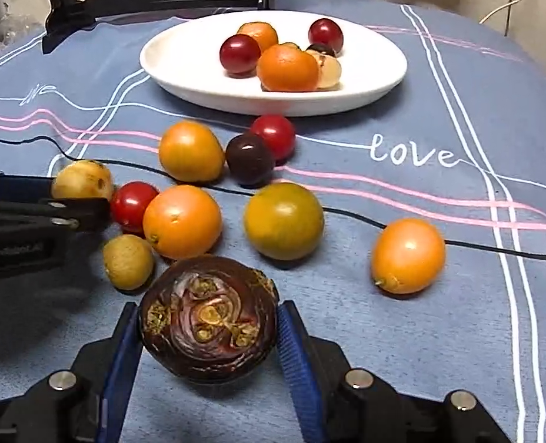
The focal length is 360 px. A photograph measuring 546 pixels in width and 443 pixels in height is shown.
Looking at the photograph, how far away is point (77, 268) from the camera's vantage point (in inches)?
6.86

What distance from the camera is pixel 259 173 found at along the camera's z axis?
0.21m

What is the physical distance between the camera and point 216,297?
108 mm

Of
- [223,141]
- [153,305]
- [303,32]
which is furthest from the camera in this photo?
[303,32]

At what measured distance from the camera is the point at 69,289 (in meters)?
0.16

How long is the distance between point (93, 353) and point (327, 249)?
132mm

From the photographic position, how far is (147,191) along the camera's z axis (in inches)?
7.43

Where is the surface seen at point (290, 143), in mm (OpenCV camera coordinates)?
(12, -51, 232)

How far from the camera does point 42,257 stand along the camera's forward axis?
115 millimetres

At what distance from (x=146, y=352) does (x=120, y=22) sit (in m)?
0.54

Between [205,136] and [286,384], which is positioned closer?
[286,384]

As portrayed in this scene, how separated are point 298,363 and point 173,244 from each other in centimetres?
9.5

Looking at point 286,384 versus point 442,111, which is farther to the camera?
point 442,111

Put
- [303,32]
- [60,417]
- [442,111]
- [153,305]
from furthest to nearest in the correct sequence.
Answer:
[303,32] → [442,111] → [153,305] → [60,417]

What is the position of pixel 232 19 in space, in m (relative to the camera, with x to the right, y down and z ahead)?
(-0.041, -0.249, 0.394)

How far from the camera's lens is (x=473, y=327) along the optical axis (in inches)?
6.13

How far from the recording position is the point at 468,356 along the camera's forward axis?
0.478ft

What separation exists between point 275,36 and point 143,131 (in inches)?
6.86

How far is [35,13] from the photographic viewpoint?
3.588 feet

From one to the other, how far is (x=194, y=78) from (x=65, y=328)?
254 mm

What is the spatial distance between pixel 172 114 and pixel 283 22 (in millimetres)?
218

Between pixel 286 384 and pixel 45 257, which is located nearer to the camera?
pixel 45 257

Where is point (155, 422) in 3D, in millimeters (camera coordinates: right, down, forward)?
(-44, 81, 123)
